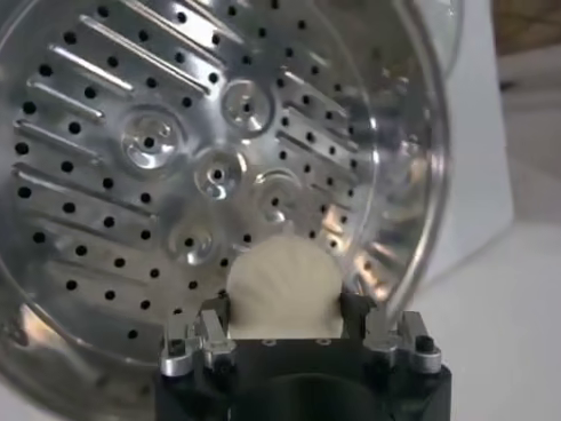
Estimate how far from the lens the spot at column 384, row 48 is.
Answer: 26.4 cm, roughly.
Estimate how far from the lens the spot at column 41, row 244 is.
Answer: 22.0 cm, roughly.
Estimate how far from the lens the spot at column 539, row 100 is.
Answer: 123.2 cm, roughly.
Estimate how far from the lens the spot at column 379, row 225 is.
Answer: 31.1 cm, roughly.
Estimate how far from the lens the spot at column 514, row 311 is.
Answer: 51.8 cm, roughly.
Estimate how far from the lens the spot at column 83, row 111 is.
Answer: 22.0 cm, roughly.
